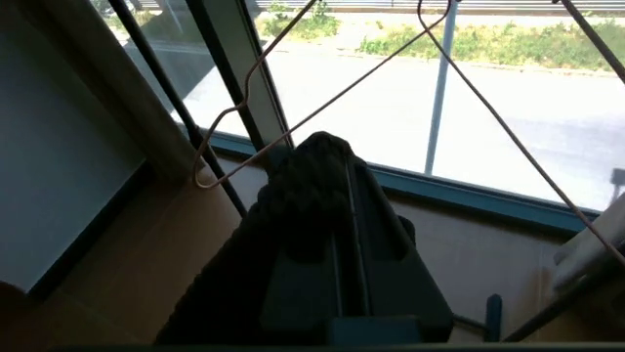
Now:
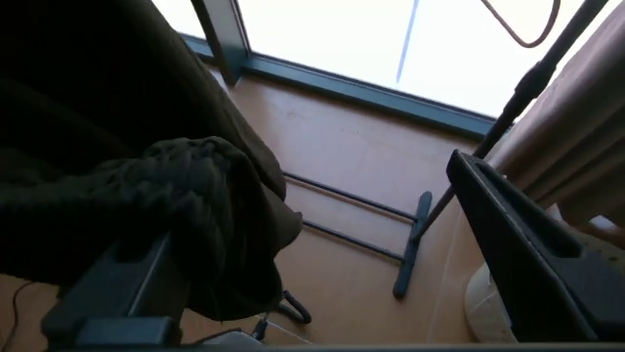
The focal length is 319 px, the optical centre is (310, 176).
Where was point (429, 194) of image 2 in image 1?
[497, 297]
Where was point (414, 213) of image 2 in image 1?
[484, 321]
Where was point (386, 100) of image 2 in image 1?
[434, 192]
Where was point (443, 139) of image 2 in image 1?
[503, 231]
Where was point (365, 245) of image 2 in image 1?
out of view
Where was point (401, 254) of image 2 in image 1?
out of view
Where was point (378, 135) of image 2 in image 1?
[430, 229]
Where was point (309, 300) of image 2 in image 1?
out of view
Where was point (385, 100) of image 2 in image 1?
[433, 192]
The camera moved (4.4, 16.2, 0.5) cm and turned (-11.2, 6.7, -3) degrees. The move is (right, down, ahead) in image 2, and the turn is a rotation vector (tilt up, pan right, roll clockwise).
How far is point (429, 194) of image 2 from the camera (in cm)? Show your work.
In image 1: (497, 297)
Lens distortion: small
Without the rotation = (497, 297) rotated by (11.2, -6.7, 3) degrees = (438, 233)
Disparity in y = 233 - 194 = 39 px
Pixels from centre = 233 - 176 = 57 px
Depth = (focal length * move down - pixels from centre * move ahead) / disparity = (319 * 16.2 - 57 * 0.5) / 39 = (5167.8 - 28.5) / 39 = 5139.3 / 39 = 131.8 cm
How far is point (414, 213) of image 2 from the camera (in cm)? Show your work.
In image 1: (484, 321)
Lens distortion: small
Without the rotation = (484, 321) rotated by (11.2, -6.7, 3) degrees = (424, 253)
Disparity in y = 253 - 213 = 40 px
Pixels from centre = 253 - 176 = 77 px
Depth = (focal length * move down - pixels from centre * move ahead) / disparity = (319 * 16.2 - 77 * 0.5) / 40 = (5167.8 - 38.5) / 40 = 5129.3 / 40 = 128.2 cm
